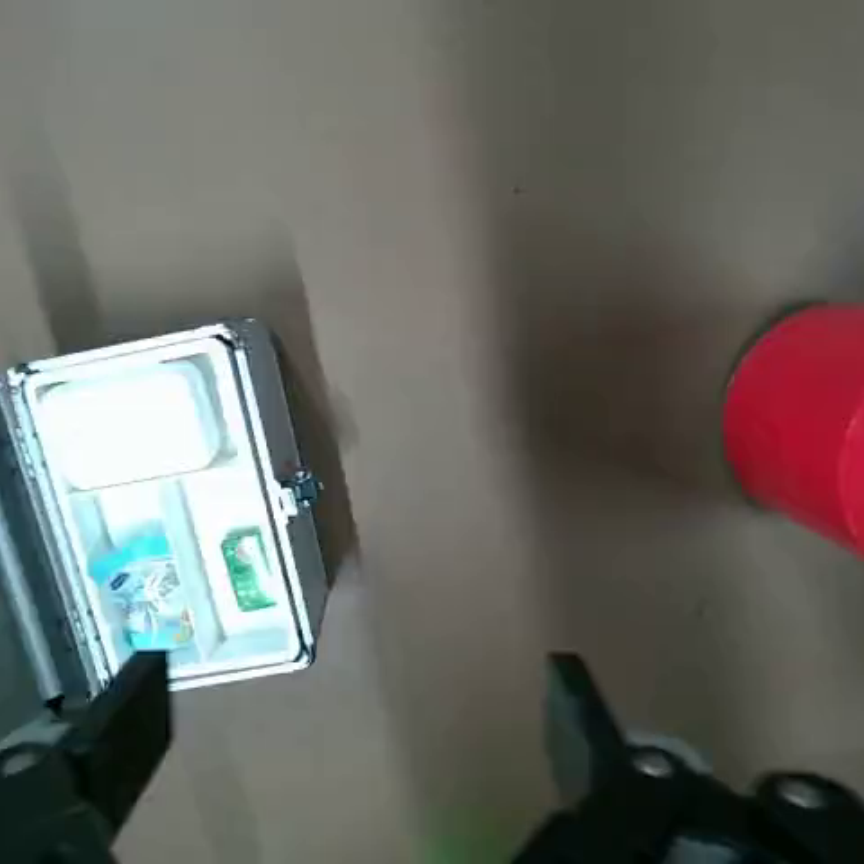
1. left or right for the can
Right.
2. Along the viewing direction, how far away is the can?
Around 44.2cm.
